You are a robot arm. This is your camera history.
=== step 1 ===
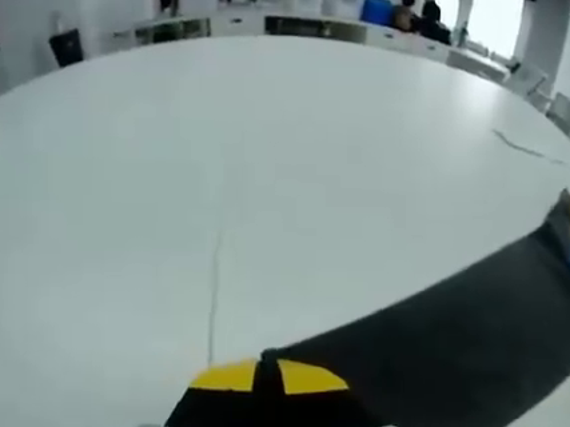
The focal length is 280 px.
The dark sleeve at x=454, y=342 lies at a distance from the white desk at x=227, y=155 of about 22.1 cm.
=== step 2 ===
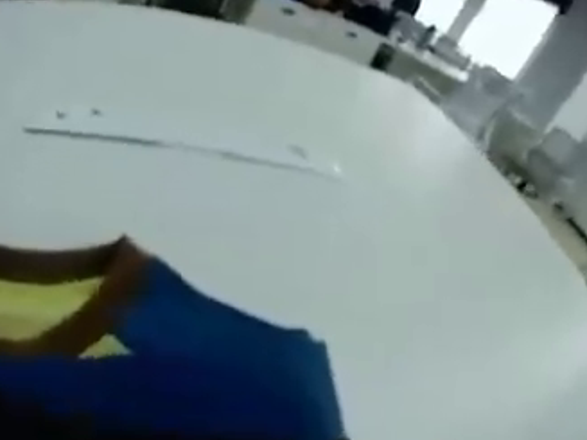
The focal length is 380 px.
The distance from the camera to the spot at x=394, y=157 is 47.5 cm.
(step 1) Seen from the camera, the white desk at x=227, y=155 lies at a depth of 24.0 cm.
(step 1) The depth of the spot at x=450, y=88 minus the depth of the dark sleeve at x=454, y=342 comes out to 41.6 cm.
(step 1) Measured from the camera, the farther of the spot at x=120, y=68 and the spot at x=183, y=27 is the spot at x=183, y=27.
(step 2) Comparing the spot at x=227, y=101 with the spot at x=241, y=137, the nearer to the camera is the spot at x=241, y=137.
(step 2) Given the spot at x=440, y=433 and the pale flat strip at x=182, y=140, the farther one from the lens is the pale flat strip at x=182, y=140.
